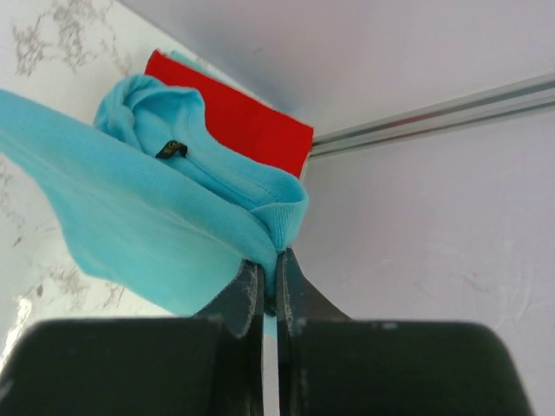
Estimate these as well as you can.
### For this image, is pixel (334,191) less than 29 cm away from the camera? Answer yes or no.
No

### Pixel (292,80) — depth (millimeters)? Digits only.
476

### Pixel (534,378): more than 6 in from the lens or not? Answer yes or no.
Yes

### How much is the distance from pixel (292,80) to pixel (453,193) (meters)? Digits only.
0.262

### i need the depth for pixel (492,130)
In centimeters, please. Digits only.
40.7

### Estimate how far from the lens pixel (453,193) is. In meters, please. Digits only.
0.419

